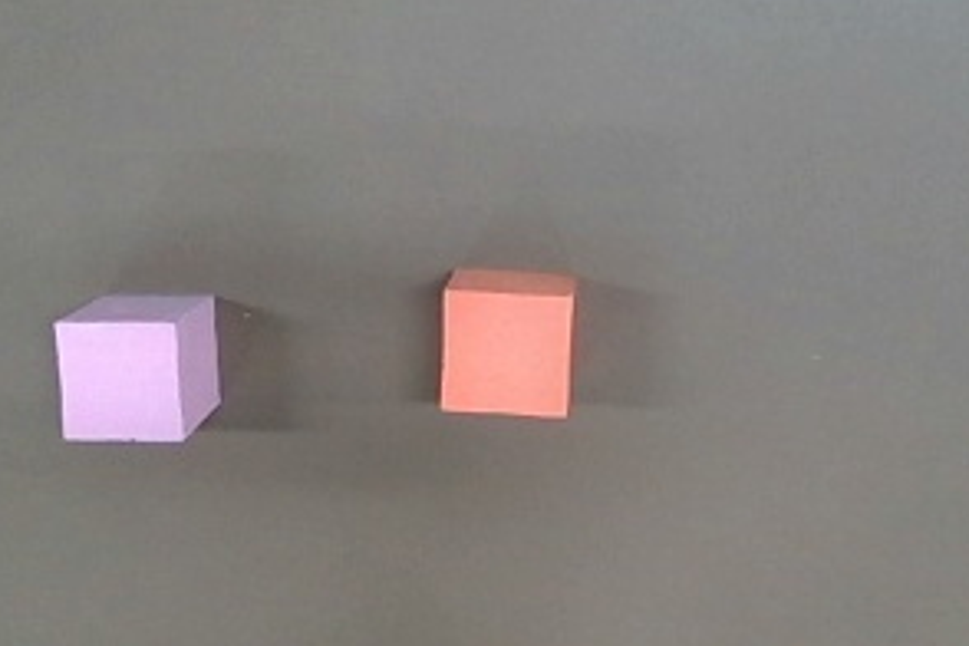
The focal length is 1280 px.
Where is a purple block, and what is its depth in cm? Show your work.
Pixel: (133, 354)
Endpoints: (60, 369), (215, 369)
Apparent span = 215 - 60 = 155 px
True span ≈ 7.5 cm
Depth = focal length * true span / apparent span = 1280 * 7.5 / 155 = 61.9 cm
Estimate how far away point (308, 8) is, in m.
0.640
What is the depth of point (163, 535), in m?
0.700
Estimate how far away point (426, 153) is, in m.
0.652
